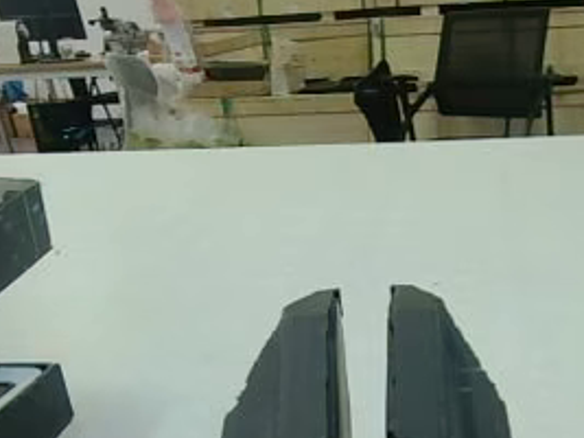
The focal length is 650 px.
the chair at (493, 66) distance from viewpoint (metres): 2.42
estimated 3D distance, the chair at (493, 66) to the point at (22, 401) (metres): 2.45
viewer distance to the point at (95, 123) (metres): 4.15
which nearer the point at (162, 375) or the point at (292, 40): point at (162, 375)
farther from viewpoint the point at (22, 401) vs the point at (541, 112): point at (541, 112)
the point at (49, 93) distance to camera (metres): 4.14
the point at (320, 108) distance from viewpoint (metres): 2.90
